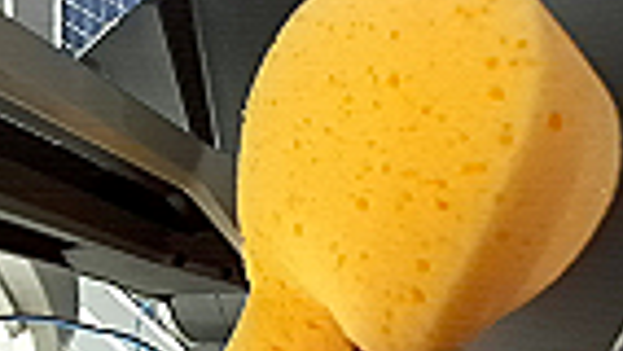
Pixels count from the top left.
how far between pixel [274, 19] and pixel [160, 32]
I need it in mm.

145

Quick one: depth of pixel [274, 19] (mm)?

359

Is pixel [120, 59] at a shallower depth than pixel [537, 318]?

No.

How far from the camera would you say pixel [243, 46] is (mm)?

384

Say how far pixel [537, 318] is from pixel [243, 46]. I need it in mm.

344

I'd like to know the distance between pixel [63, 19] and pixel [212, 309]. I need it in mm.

973

